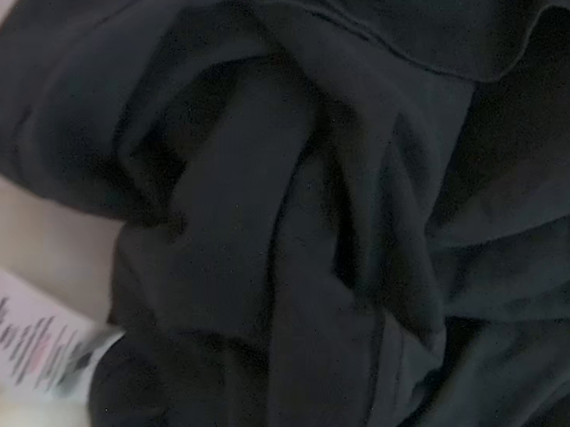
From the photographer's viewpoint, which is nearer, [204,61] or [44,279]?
[204,61]

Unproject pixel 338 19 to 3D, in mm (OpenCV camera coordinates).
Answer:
(17, -55, 160)

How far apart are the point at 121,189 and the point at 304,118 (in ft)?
0.185

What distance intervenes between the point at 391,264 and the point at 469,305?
62 mm

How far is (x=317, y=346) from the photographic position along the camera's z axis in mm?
139

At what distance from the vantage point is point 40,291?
0.623 feet

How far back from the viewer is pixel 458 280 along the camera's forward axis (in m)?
0.195

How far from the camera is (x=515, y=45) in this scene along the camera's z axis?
18.9 centimetres

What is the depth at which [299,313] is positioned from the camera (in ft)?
0.463

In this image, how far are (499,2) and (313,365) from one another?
0.484ft

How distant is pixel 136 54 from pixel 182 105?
17 millimetres

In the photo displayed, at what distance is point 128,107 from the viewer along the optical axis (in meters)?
0.147

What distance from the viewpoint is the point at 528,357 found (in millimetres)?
209

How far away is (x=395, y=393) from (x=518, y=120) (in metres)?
0.107

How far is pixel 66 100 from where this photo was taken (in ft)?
0.455

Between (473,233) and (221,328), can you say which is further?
(473,233)

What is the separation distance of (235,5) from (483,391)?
6.51 inches

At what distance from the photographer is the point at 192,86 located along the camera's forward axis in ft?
0.498

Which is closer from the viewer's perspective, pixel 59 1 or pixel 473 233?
pixel 59 1

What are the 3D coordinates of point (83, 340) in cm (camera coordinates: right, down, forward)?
(-6.7, 4.1, 18.9)

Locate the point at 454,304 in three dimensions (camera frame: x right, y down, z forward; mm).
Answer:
(67, 33, 197)
